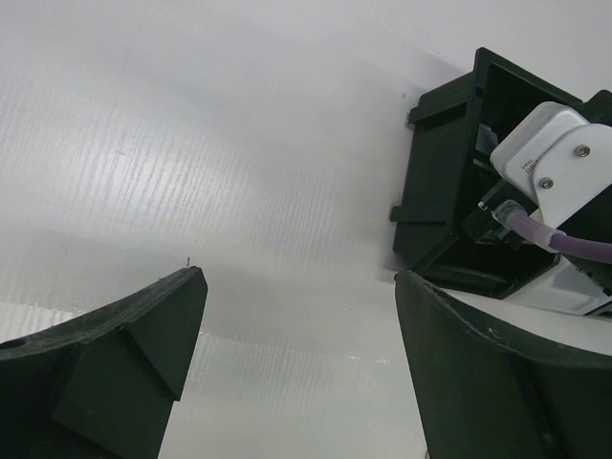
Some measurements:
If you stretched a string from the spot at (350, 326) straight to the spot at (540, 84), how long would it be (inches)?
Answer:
9.8 inches
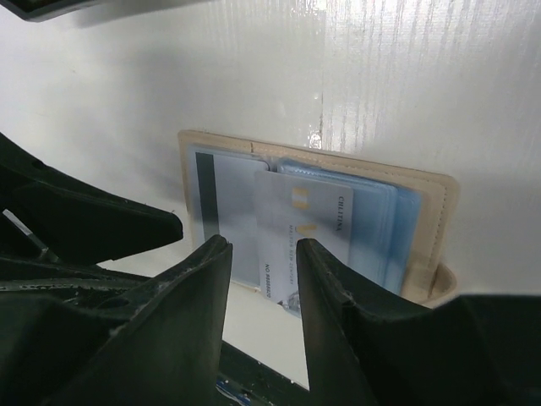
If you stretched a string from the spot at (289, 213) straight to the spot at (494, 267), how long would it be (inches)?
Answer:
3.8 inches
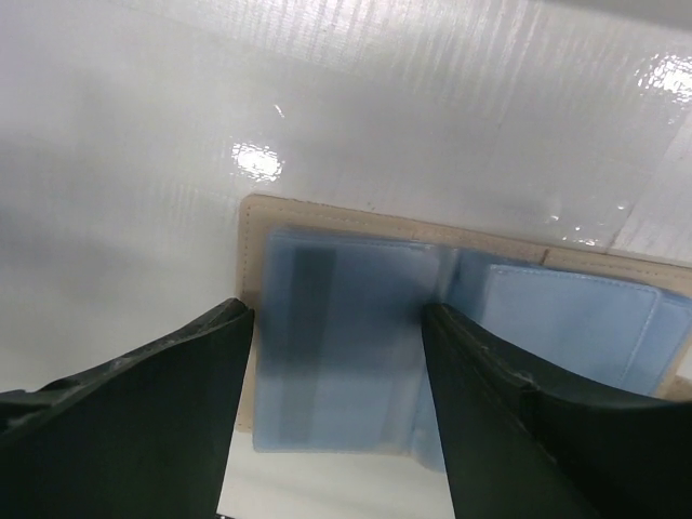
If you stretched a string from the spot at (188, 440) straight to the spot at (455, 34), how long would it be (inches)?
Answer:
4.9 inches
